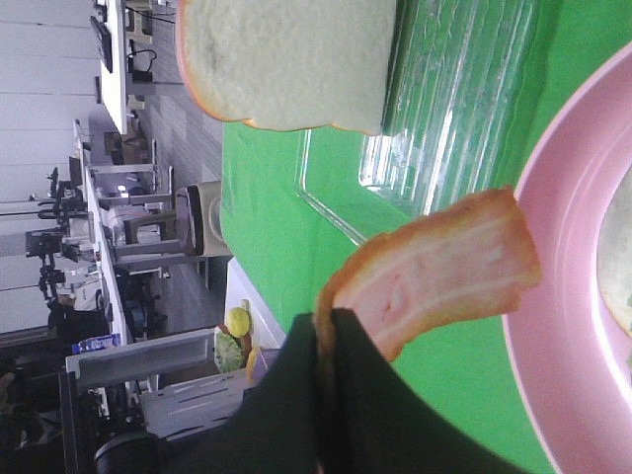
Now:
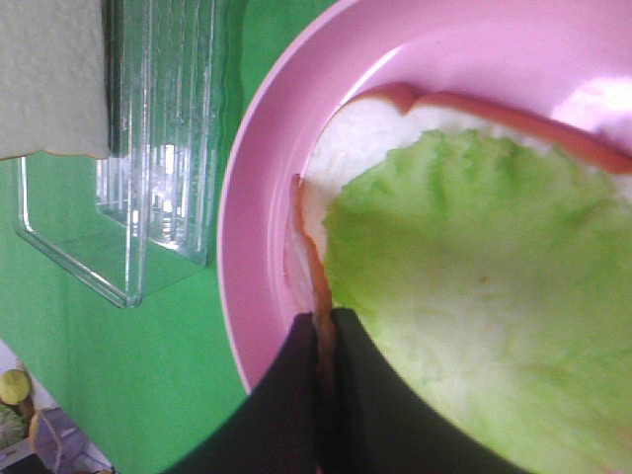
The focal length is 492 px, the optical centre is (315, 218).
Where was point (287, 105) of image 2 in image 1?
[619, 93]
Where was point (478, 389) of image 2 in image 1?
out of view
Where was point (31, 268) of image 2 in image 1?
[287, 225]
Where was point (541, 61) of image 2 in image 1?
out of view
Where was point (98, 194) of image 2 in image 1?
[364, 170]
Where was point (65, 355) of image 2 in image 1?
[306, 306]
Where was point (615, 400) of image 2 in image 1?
out of view
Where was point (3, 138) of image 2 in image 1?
[304, 112]
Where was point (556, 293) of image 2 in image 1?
out of view
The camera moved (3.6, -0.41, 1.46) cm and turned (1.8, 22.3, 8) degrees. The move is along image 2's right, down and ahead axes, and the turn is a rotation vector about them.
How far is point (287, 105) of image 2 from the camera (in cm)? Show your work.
Same point in image 1: (619, 93)
Lens distortion: small
Without the rotation = (619, 93) rotated by (-1.8, -22.3, -8) degrees = (380, 102)
Shift in x = 380 - 287 = 93 px
Pixels from centre = 380 - 315 = 65 px
Depth = (focal length · move right - pixels from centre · move ahead) / shift = (492 · 3.6 - 65 · 1.46) / 93 = (1771.2 - 94.9) / 93 = 1676.3 / 93 = 18.0 cm
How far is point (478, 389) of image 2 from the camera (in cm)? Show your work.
Same point in image 1: out of view, so can't triangulate
Depth ≈ 15.0 cm
